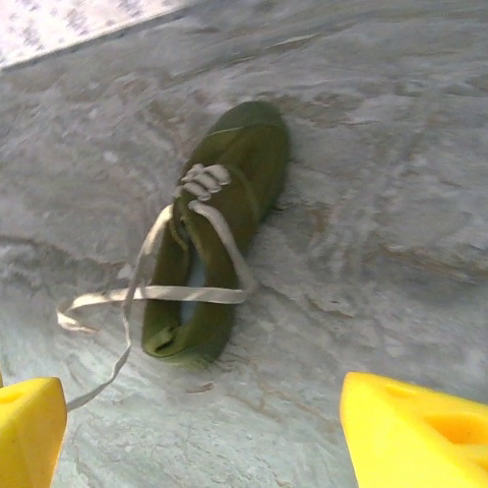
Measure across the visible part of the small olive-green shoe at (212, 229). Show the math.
True span ≈ 7.1 cm
Opposite edges: (168, 216), (250, 242)
Span in pixels = √((250 − 168)² + (242 − 216)²) = 86 px
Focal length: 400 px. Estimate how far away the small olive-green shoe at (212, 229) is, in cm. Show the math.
Distance from the camera = focal length × true span ÷ span in pixels = 400 × 7.1 ÷ 86 = 33.0 cm
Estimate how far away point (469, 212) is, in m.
0.288
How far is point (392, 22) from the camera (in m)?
0.403
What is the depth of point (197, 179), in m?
0.334
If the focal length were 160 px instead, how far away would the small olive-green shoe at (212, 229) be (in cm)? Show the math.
Distance from the camera = focal length × true span ÷ span in pixels = 160 × 7.1 ÷ 86 = 13.2 cm
